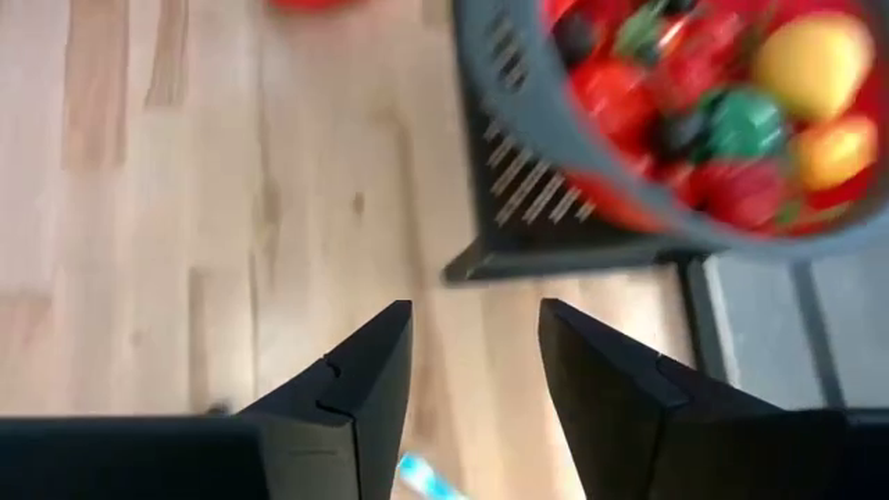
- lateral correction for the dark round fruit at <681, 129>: right
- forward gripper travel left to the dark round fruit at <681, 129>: 103mm
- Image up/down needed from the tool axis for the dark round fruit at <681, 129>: up
